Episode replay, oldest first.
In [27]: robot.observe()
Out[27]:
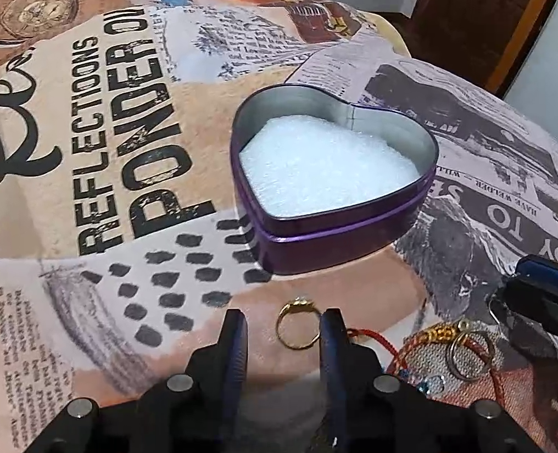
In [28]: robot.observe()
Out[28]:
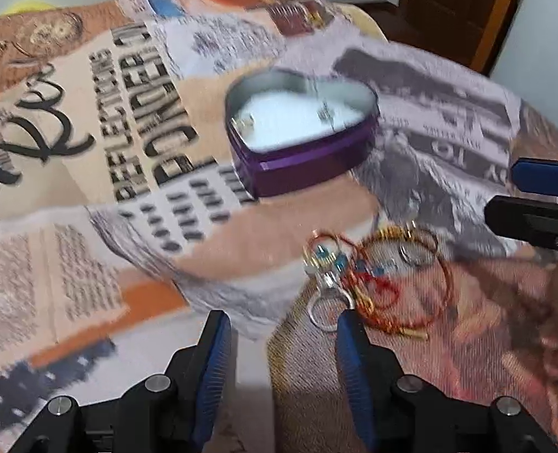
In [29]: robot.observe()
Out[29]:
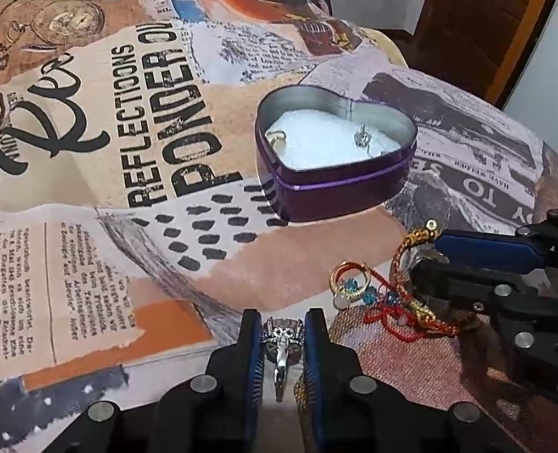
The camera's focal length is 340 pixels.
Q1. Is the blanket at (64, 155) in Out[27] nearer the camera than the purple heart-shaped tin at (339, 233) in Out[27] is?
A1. No

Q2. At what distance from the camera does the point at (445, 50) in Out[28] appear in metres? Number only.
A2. 1.613

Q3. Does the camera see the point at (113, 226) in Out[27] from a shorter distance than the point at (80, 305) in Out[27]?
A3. No

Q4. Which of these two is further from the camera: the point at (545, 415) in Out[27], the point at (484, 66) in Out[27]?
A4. point at (484, 66) in Out[27]

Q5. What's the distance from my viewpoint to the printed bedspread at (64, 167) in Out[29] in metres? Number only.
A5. 0.186

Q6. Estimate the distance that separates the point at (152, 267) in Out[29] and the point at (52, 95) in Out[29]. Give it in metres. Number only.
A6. 0.214

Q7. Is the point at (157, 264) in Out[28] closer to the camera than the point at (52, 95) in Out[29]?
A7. Yes

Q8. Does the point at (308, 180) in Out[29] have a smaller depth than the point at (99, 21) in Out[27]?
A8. Yes

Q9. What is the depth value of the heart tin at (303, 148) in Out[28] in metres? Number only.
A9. 0.176

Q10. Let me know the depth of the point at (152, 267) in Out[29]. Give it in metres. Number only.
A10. 0.147

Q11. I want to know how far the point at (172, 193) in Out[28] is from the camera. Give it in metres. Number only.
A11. 0.201

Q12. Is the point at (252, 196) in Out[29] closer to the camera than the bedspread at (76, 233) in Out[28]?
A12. No

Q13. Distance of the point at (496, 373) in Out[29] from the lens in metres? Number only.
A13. 0.123

